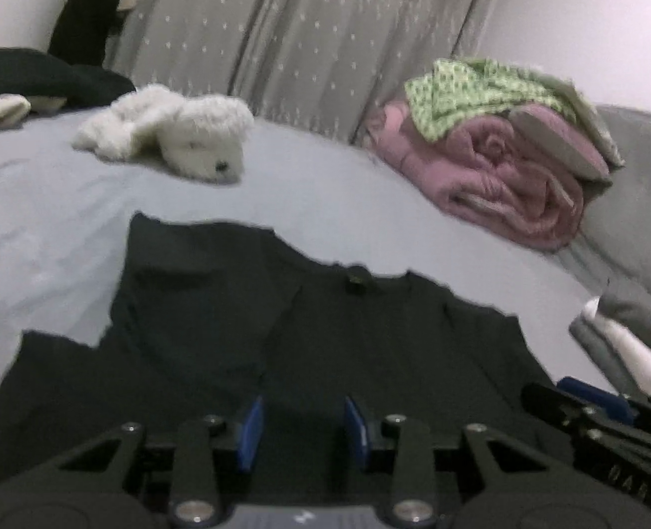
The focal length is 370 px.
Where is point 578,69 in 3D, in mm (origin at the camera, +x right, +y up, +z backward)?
(1156, 937, -1249)

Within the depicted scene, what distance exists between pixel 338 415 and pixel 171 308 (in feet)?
0.391

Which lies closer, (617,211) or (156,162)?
(156,162)

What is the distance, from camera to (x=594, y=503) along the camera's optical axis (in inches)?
1.85

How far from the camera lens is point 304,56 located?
6.840 feet

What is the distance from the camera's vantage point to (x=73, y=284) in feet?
0.666

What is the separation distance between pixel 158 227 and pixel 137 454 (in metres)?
0.242

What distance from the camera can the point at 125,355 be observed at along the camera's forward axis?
169mm

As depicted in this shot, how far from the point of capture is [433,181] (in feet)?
3.071

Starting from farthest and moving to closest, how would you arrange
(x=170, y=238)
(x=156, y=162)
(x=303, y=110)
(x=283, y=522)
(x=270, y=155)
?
(x=303, y=110)
(x=270, y=155)
(x=156, y=162)
(x=170, y=238)
(x=283, y=522)

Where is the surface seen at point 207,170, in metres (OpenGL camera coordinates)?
(-0.155, 0.128, -0.472)

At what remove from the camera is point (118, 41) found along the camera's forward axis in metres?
1.866

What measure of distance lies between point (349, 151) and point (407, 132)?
0.221 m

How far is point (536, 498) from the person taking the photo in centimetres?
5.3

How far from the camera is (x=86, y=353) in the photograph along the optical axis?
159 millimetres

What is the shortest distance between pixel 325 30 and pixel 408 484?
97.66 inches

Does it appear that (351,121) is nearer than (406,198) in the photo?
No

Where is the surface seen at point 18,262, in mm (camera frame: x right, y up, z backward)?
(-212, 10, -196)

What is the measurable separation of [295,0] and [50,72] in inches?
72.33

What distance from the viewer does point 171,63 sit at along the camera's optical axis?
1972 mm

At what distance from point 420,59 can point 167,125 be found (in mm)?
2246

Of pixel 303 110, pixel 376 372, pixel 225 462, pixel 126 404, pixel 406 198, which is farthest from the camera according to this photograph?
pixel 303 110

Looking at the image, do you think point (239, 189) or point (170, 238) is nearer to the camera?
point (170, 238)
